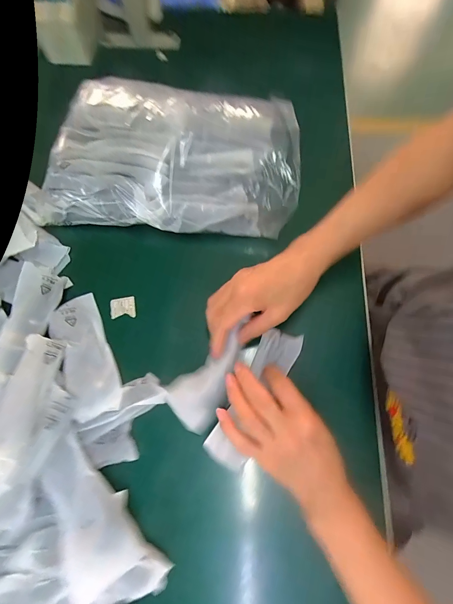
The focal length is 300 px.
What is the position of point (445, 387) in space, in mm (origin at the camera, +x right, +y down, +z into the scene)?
(162, 63, 222)

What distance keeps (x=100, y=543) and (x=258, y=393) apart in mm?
188

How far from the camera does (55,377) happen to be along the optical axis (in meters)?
0.310

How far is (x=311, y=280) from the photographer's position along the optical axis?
0.999 ft

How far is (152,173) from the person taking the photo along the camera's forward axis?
0.345 meters

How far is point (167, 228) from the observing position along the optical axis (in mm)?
375

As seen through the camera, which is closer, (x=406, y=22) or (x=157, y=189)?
(x=157, y=189)

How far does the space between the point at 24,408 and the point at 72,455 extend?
0.064m

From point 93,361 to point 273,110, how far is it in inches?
14.00

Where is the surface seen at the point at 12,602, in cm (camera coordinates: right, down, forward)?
(-17.3, 24.3, 24.4)

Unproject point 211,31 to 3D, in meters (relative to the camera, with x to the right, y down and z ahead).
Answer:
(-0.030, -0.518, 0.576)

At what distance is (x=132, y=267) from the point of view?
579mm

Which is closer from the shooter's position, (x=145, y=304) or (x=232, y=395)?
(x=232, y=395)

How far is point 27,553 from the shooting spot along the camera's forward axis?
0.867ft

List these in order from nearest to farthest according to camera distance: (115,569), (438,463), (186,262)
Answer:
1. (438,463)
2. (115,569)
3. (186,262)

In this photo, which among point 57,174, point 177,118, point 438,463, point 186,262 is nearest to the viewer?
point 438,463

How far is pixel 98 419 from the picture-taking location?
308 millimetres

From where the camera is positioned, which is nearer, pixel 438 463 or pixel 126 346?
pixel 438 463

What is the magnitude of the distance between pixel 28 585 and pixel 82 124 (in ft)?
1.491

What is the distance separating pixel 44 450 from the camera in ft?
0.918

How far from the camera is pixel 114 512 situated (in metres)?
0.280

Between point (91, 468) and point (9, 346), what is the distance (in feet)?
0.492

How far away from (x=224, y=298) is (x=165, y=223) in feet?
0.432
